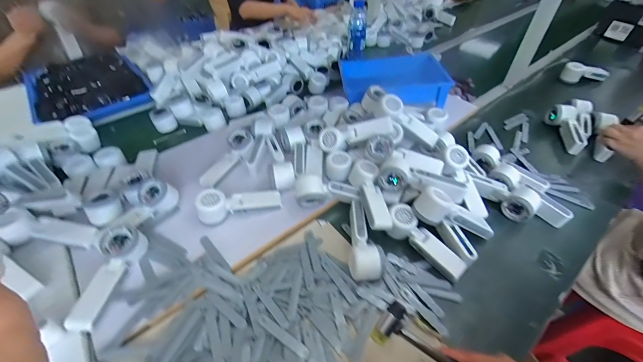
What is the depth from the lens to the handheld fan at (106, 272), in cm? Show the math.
Opposite edges: (136, 229), (65, 328)
Physical size across the line of sight ~ 20.4 cm
Size in the image = sqrt((136 - 65)**2 + (328 - 229)**2) = 122 px
Focal length ~ 290 px
Distance = focal length * physical size / size in the image = 290 * 20.4 / 122 = 48.5 cm
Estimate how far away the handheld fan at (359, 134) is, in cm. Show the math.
Opposite edges: (318, 142), (392, 125)
Physical size across the line of sight ~ 17.6 cm
Size in the image = sqrt((392 - 318)**2 + (142 - 125)**2) = 76 px
Distance = focal length * physical size / size in the image = 290 * 17.6 / 76 = 67.2 cm
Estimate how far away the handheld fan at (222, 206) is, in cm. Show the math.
Opposite edges: (197, 214), (278, 191)
Physical size across the line of sight ~ 17.4 cm
Size in the image = sqrt((278 - 197)**2 + (214 - 191)**2) = 84 px
Distance = focal length * physical size / size in the image = 290 * 17.4 / 84 = 60.1 cm
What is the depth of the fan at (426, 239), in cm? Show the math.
Opposite edges: (389, 207), (460, 278)
Physical size across the line of sight ~ 19.1 cm
Size in the image = sqrt((460 - 389)**2 + (278 - 207)**2) = 100 px
Distance = focal length * physical size / size in the image = 290 * 19.1 / 100 = 55.4 cm
